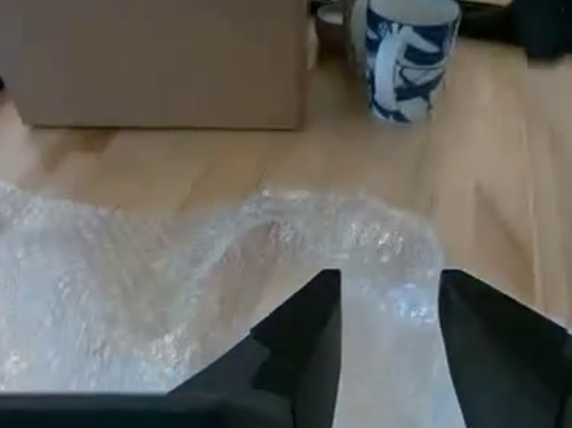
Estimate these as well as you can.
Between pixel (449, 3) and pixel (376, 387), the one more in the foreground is pixel (376, 387).
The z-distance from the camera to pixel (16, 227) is 16.0 inches.
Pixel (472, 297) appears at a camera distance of 3.4 inches.
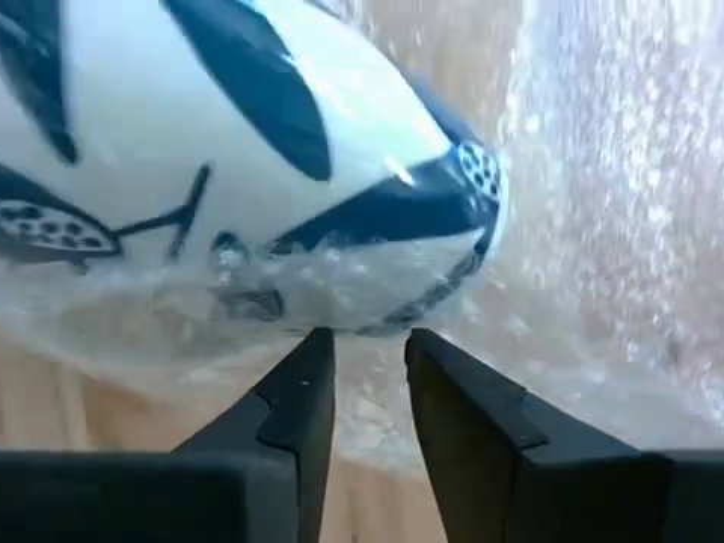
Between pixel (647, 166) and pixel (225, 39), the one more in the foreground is pixel (225, 39).
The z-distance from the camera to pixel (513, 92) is 7.1 inches.
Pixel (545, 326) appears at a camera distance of 7.4 inches.
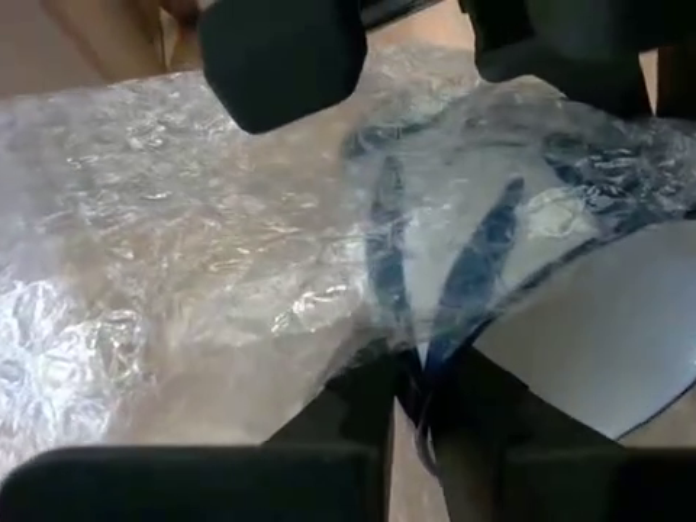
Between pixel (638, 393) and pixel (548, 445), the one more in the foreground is pixel (548, 445).
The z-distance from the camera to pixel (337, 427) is 2.4 inches.
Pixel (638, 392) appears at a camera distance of 4.6 inches.
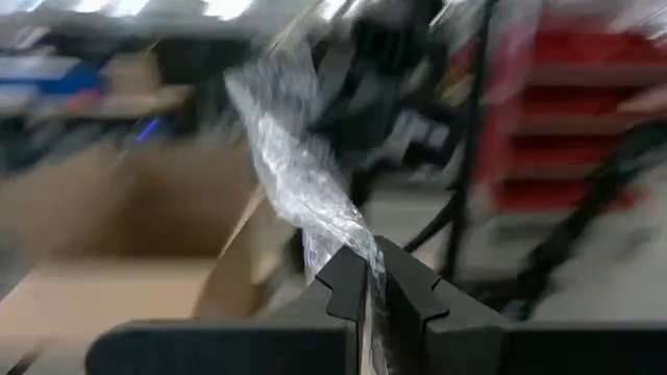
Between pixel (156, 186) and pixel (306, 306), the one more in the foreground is pixel (306, 306).
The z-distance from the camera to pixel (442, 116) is 11.0 inches.
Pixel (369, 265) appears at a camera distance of 3.5 inches.
